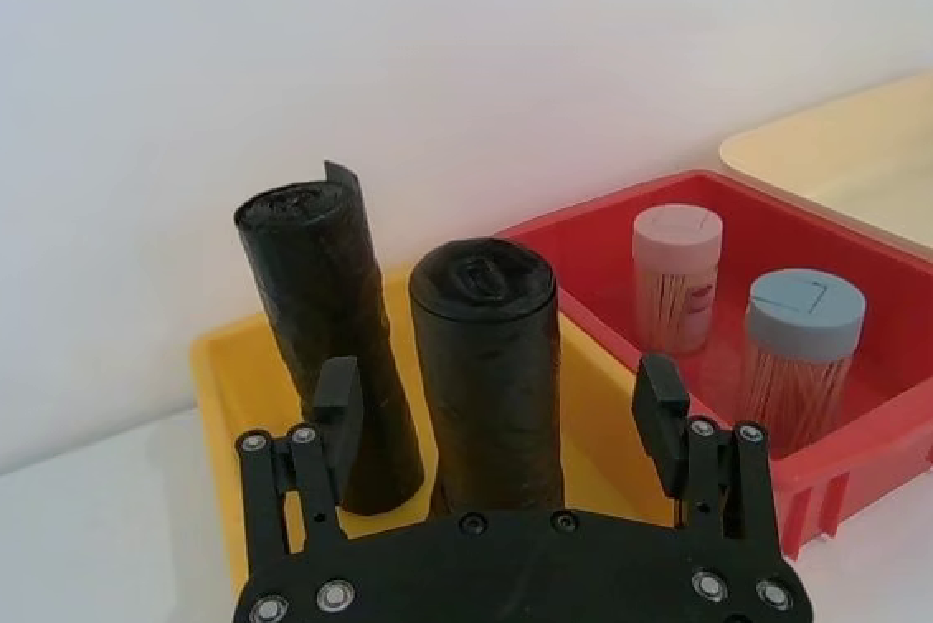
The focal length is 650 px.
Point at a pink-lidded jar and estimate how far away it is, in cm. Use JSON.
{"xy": [676, 235], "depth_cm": 38.1}
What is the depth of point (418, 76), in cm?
39.8
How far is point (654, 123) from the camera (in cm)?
49.8
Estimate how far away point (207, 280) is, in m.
0.40
